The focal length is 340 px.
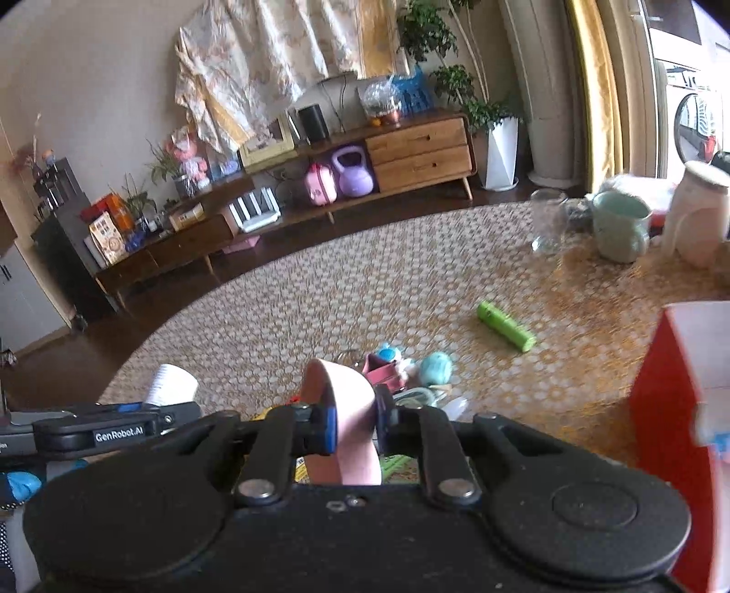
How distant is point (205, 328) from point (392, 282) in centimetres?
31.8

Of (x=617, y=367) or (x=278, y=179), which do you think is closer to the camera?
(x=617, y=367)

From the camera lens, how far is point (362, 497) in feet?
0.18

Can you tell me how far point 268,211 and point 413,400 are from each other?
175.6 centimetres

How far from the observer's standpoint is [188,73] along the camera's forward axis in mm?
1326

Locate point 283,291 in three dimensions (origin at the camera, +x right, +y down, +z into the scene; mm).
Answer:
(-122, -32, 542)

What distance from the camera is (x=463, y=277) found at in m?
0.44

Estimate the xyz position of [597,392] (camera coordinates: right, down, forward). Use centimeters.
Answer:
(22.0, 7.5, 25.1)

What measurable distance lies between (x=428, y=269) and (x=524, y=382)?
0.755 feet

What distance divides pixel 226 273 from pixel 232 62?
1.21m

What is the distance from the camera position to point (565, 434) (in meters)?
0.24

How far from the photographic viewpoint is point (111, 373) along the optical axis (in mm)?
1462

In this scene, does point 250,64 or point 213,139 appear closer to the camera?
point 250,64

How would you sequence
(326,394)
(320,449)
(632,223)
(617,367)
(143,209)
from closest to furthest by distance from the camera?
1. (320,449)
2. (326,394)
3. (617,367)
4. (632,223)
5. (143,209)

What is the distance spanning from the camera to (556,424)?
0.810ft

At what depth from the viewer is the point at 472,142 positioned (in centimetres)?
149.3

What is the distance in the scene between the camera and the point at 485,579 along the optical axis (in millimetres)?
35

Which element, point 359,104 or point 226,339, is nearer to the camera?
point 226,339

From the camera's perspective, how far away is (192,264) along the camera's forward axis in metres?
2.10

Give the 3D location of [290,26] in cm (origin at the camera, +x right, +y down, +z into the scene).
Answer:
(-34.4, -144.2, 124.5)

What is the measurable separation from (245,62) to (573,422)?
1970 millimetres

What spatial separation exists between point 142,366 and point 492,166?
1738 millimetres

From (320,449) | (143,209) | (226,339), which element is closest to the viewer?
(320,449)
